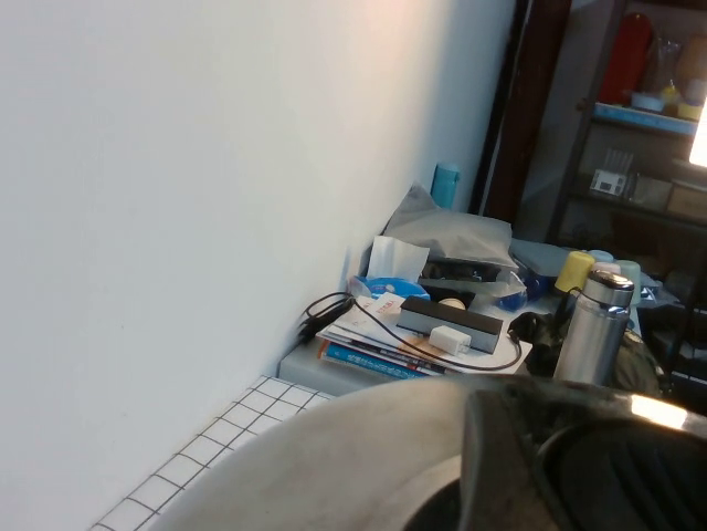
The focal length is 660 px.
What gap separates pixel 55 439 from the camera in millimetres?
647

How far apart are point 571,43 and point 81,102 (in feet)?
10.380

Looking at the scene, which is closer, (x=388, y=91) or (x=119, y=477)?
(x=119, y=477)

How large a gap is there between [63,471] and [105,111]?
35.6 centimetres

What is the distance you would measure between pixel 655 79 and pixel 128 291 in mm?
3009

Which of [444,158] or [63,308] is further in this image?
[444,158]

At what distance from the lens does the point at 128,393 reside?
0.751m

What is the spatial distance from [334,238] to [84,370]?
2.346 ft

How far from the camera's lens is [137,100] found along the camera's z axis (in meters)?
0.637

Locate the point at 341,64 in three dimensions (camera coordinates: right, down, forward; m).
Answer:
(-0.013, -0.352, 1.125)

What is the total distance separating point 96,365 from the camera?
68.1 centimetres

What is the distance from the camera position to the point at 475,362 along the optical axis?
1.325m

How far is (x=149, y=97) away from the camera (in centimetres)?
65.5

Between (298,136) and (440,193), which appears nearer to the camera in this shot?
(298,136)

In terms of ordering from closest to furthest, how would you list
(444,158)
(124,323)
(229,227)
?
(124,323)
(229,227)
(444,158)

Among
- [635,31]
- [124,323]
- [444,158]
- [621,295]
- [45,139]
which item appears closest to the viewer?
[45,139]

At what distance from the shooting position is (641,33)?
3.036 m

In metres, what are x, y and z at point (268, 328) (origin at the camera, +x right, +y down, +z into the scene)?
(-0.134, 0.090, 1.112)

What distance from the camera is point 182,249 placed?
0.784m

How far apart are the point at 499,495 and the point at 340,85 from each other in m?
1.123

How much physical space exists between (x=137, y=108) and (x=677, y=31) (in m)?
3.028

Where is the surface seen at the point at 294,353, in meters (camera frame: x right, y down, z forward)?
(-0.104, 0.149, 1.254)

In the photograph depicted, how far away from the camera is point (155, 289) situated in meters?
0.748
